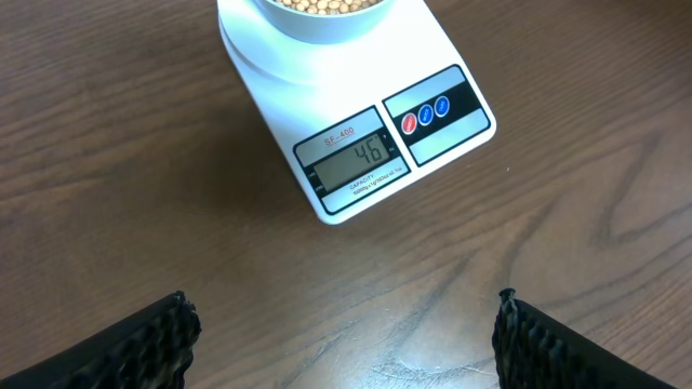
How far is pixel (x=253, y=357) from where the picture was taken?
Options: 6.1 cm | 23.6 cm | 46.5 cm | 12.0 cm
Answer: 23.6 cm
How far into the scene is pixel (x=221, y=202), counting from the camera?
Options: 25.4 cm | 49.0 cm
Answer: 25.4 cm
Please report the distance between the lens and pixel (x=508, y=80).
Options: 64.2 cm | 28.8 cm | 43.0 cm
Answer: 28.8 cm
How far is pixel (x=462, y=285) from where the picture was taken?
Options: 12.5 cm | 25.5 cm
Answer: 25.5 cm
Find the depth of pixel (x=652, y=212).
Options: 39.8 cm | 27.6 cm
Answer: 27.6 cm
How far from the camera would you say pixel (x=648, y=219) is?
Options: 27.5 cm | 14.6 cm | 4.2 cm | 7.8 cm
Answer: 27.5 cm
